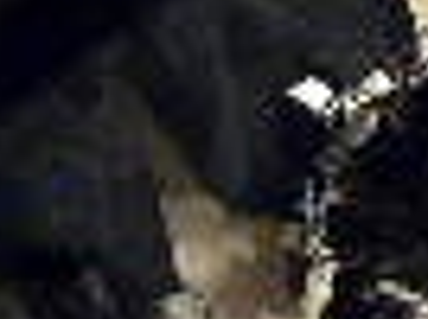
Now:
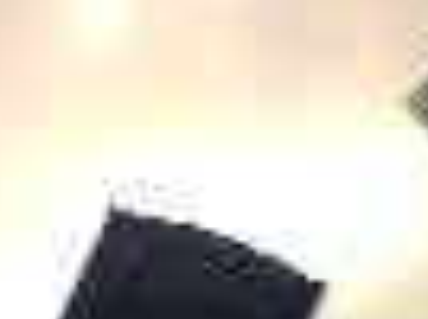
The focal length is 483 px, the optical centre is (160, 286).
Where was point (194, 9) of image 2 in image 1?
out of view
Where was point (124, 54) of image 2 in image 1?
out of view
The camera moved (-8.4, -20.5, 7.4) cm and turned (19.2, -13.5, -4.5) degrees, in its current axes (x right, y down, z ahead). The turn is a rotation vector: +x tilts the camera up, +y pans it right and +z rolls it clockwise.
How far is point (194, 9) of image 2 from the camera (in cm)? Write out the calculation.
In image 1: out of view, so can't triangulate
Depth by eye ~ 34.7 cm
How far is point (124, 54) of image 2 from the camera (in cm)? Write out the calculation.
In image 1: out of view, so can't triangulate
Depth by eye ~ 33.0 cm
